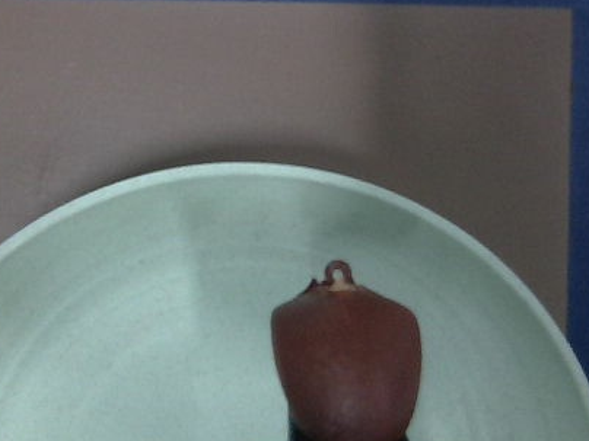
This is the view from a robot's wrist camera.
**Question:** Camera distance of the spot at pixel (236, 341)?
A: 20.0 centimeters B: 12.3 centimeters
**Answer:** A

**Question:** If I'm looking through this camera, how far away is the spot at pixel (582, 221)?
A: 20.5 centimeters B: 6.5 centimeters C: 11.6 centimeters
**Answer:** A

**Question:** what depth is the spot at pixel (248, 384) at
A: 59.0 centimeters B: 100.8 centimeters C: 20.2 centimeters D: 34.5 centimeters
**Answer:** C

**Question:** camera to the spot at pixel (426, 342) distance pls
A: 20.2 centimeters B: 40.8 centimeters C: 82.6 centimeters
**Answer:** A

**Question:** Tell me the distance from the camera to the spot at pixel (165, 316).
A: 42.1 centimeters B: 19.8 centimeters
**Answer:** B

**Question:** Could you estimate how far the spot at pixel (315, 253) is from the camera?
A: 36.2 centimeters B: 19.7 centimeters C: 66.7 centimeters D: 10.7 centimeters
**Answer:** B

